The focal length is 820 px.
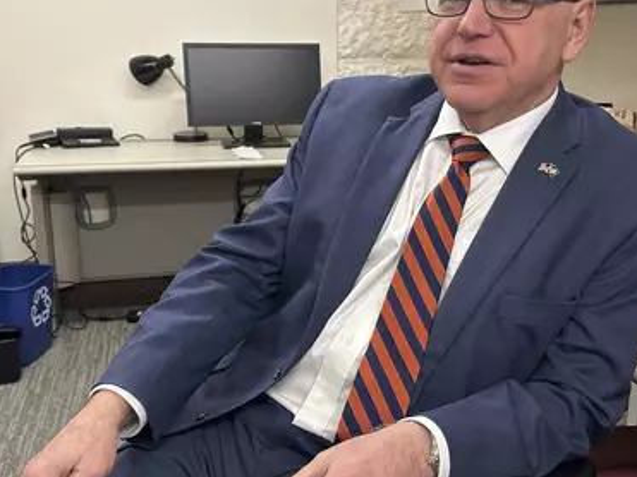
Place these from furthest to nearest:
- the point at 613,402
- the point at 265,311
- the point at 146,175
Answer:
the point at 146,175
the point at 265,311
the point at 613,402

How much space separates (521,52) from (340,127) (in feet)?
1.09

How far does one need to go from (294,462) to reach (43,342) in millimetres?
2277

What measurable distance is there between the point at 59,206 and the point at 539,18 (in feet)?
8.68

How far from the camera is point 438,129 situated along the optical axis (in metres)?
1.34

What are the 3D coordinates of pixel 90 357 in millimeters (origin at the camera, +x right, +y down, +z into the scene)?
(-894, 468, 3254)

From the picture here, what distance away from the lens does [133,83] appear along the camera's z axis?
378cm

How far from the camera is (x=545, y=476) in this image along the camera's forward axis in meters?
1.04

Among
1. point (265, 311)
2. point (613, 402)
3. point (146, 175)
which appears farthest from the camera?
point (146, 175)

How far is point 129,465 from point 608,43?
6.31ft

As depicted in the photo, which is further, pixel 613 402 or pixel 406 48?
pixel 406 48

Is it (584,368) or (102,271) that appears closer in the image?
(584,368)

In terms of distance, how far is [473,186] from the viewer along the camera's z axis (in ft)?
4.20

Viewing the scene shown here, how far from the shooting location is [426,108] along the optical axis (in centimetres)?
138

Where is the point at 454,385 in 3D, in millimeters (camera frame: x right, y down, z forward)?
(196, 212, 1169)

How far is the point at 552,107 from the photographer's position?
1.30 metres

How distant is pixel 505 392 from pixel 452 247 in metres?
0.24

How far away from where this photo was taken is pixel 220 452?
126cm

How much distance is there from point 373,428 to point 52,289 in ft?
8.16

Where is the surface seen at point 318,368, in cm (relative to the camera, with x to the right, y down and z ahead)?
(0, 20, 128)

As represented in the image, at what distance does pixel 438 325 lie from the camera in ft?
3.85

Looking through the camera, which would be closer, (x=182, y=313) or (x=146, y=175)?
(x=182, y=313)

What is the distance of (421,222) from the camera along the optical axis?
1.25 m
